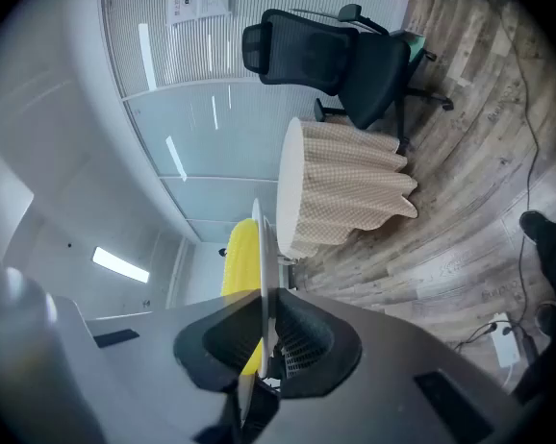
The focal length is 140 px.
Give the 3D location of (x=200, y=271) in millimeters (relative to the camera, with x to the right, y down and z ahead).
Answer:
(-1866, 1217, 3163)

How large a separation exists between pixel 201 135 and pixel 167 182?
3.205ft

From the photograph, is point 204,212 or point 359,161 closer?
point 359,161

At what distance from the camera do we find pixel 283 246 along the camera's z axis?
98.6 centimetres

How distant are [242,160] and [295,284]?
8.450ft

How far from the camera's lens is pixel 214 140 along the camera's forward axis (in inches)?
50.59

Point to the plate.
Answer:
[264,262]

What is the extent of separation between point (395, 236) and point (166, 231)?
3.94 meters

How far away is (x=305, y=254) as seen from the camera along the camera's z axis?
33.05 inches

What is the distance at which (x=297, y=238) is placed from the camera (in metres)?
0.73

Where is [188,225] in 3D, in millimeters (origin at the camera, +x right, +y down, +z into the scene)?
(-1835, 76, 2665)

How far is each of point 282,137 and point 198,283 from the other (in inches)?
136.16

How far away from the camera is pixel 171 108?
93.1 centimetres

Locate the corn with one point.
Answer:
(240,258)

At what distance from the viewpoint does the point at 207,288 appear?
9.901 feet

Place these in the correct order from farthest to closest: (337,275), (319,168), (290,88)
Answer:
(337,275) → (290,88) → (319,168)

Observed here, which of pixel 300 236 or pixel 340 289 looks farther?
pixel 340 289

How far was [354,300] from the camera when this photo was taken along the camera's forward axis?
1178 millimetres

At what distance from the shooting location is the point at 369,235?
110.0 centimetres
